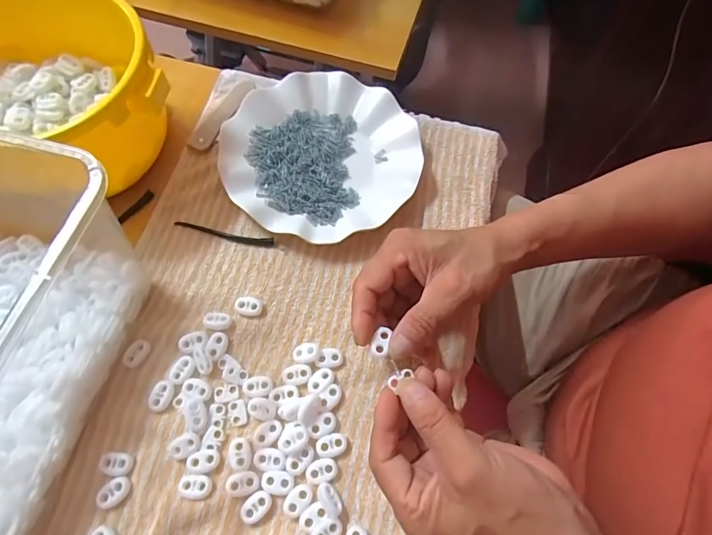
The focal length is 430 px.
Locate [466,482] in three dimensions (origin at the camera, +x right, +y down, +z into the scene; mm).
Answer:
(59, 115, 230)

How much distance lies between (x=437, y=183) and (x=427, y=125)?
69mm

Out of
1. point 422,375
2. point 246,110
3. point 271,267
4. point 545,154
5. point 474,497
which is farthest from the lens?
point 545,154

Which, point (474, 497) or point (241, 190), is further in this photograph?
point (241, 190)

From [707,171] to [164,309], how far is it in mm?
442

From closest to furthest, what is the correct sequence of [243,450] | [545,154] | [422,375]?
1. [422,375]
2. [243,450]
3. [545,154]

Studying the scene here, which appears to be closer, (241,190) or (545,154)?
(241,190)

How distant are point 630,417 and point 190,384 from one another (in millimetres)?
325

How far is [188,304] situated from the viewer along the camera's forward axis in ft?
1.160

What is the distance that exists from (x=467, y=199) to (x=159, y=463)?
1.114 feet

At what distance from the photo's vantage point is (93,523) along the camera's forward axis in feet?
0.948

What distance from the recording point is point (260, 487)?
298 millimetres

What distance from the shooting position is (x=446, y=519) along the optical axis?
240 mm

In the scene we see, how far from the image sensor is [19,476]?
26.5 centimetres

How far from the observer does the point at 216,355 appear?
33.3 centimetres

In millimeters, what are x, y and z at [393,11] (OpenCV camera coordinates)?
(48, -329, 552)

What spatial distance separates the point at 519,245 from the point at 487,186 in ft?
0.416

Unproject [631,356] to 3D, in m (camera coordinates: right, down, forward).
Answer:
(0.223, 0.071, 0.347)

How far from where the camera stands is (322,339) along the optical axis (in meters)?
0.347

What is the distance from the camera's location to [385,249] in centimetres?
30.4

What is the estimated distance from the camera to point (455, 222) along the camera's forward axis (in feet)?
1.345

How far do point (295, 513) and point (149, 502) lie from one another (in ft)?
0.330

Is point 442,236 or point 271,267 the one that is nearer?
point 442,236
